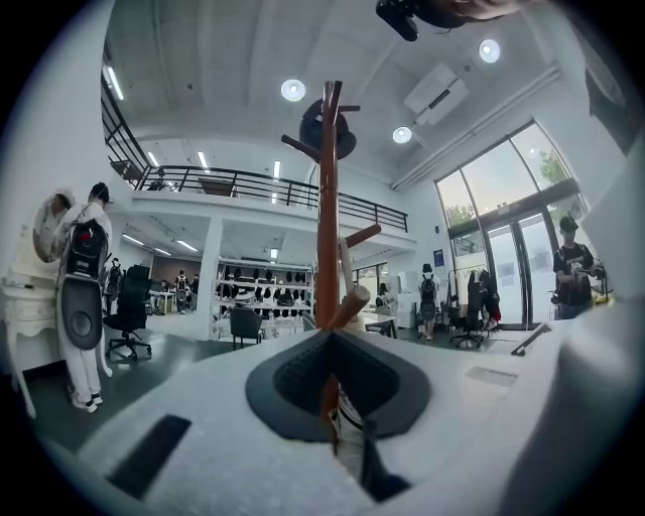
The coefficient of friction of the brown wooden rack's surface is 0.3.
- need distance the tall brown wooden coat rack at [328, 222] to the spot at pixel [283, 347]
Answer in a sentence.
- The straight-line distance between the tall brown wooden coat rack at [328, 222] and the spot at pixel [283, 347] is 16 cm.
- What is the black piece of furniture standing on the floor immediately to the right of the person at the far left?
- An office chair
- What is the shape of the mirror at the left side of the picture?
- Oval
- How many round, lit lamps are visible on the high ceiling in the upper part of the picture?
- There are three round, lit lamps on the high ceiling.
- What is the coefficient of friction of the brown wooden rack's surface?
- The coefficient of friction of the brown wooden rack's surface is 0.3.
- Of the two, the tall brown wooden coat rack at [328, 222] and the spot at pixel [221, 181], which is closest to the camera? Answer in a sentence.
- Between the tall brown wooden coat rack at [328, 222] and the spot at pixel [221, 181], the one that comes first in depth is the tall brown wooden coat rack at [328, 222].
